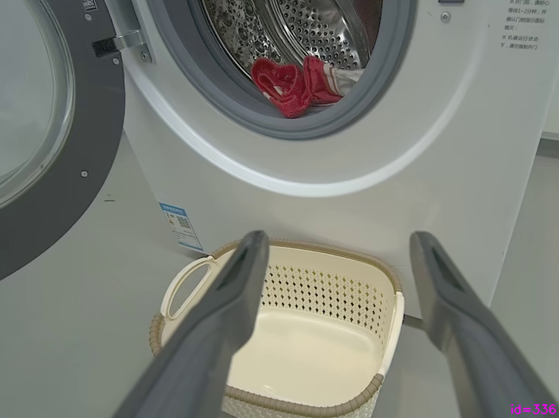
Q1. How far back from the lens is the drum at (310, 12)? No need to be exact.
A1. 653 millimetres, roughly.

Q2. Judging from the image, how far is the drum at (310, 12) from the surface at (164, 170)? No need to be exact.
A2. Close to 385 millimetres.

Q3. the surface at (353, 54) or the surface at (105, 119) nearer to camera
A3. The closer one is the surface at (105, 119).

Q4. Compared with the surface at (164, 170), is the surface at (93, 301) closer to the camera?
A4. No.

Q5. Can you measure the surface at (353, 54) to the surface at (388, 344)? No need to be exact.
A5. approx 532 millimetres

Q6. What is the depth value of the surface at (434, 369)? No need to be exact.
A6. Looks like 461 millimetres.

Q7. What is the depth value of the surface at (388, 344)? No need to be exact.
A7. The camera is 335 millimetres from the surface at (388, 344).

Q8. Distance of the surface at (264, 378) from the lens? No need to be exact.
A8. It's 493 millimetres away.

